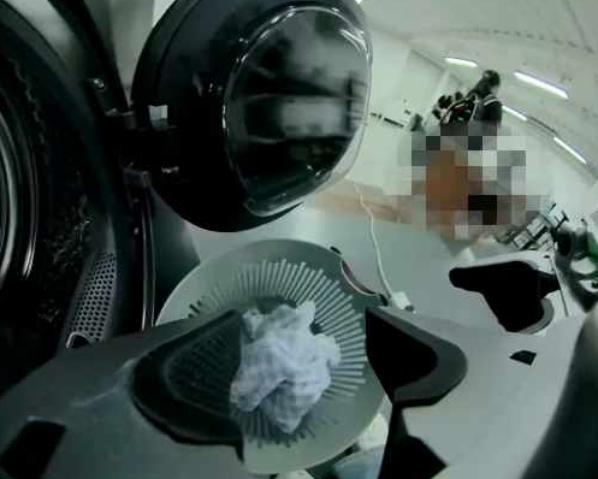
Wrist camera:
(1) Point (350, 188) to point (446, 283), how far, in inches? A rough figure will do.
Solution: around 36 in
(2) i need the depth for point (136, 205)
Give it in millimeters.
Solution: around 186 mm
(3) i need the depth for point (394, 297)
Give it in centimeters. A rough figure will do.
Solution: around 61 cm
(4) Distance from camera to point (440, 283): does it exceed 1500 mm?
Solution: no
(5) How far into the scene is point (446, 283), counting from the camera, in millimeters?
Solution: around 716 mm
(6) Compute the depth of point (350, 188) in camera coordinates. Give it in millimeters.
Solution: around 1317 mm
